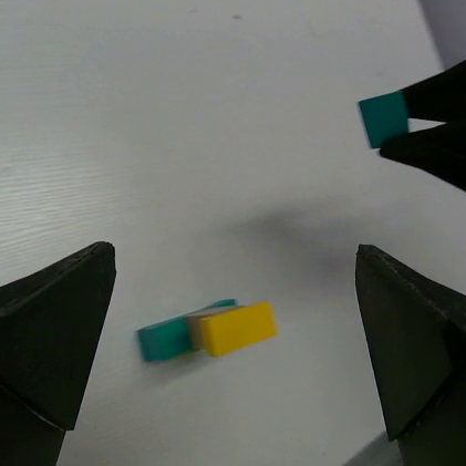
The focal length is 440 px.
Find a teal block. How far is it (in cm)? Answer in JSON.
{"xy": [385, 116], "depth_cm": 26.4}
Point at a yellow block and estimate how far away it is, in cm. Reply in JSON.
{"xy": [230, 330], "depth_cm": 28.6}
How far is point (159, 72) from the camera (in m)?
0.41
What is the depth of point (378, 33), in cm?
63.1
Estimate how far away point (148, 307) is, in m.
0.36
